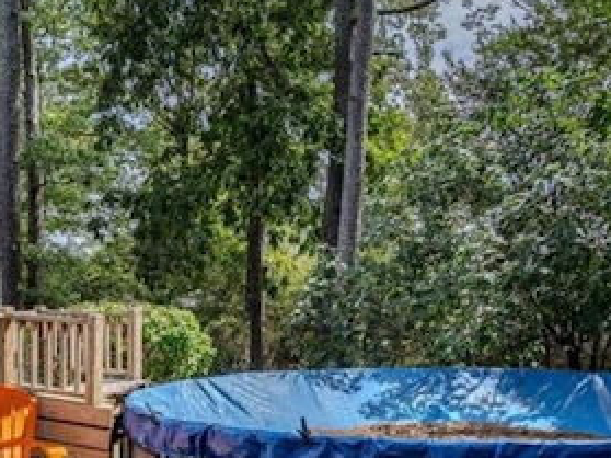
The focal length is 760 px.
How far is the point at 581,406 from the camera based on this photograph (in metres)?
6.39

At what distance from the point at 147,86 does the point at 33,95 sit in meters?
3.15

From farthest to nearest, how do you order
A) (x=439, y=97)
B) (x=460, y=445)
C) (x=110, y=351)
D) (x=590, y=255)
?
(x=439, y=97) → (x=110, y=351) → (x=590, y=255) → (x=460, y=445)

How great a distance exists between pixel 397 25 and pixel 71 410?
10240 mm

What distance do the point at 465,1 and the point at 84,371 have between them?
9.60 m

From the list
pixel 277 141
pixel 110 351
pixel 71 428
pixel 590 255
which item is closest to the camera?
pixel 71 428

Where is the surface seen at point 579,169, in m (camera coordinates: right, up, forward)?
(2.58, 0.55, 7.18)

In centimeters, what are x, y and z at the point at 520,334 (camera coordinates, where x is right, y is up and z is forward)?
(213, -104, 740)

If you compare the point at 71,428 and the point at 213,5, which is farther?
the point at 213,5

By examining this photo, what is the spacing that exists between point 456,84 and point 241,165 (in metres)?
4.02

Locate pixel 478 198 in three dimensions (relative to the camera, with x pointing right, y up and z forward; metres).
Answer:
(1.87, 0.32, 8.22)

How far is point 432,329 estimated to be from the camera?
7.85 m

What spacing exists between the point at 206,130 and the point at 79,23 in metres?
4.42

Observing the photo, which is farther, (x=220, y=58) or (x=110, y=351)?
(x=220, y=58)

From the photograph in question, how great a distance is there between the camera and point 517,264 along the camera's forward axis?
22.9 feet

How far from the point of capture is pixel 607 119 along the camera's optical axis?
7915 mm

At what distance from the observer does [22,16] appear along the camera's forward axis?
12448mm

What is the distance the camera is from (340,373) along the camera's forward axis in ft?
23.7

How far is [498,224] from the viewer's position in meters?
7.46

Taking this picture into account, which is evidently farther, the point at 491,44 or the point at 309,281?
the point at 491,44

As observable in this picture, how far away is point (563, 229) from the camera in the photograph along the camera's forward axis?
271 inches

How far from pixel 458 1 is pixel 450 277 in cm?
678

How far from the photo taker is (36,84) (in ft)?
47.9
